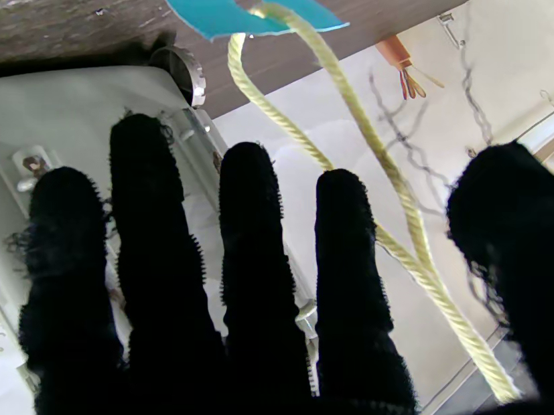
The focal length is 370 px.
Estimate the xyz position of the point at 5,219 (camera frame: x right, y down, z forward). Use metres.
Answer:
(-0.144, 0.007, 0.178)

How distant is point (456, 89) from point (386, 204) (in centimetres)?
27.1

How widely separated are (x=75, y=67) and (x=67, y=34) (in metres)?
0.037

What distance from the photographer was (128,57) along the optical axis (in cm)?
25.9

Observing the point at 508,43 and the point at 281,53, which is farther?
the point at 508,43

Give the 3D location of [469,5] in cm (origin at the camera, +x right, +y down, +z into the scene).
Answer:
(36.7, -39.1, 74.4)

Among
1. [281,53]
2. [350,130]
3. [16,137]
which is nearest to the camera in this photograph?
[16,137]

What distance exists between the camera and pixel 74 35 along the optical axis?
19.9 centimetres

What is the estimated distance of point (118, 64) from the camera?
0.843 ft

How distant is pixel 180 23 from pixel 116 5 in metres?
0.067

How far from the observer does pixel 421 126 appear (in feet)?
2.236

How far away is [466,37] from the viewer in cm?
74.0

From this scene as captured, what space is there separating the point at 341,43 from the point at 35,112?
1.595ft

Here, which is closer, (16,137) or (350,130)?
(16,137)

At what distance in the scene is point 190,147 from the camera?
261 mm

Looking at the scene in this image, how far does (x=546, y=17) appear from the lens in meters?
0.777

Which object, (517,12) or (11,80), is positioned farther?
(517,12)

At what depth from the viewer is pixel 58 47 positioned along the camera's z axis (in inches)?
7.89

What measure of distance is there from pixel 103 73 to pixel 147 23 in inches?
1.76

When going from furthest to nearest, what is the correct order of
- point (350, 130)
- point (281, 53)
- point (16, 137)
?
point (350, 130)
point (281, 53)
point (16, 137)

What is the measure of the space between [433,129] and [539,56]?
296mm

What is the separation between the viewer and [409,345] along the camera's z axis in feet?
1.942

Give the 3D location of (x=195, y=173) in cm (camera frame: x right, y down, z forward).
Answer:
(-5.9, -2.4, 25.8)
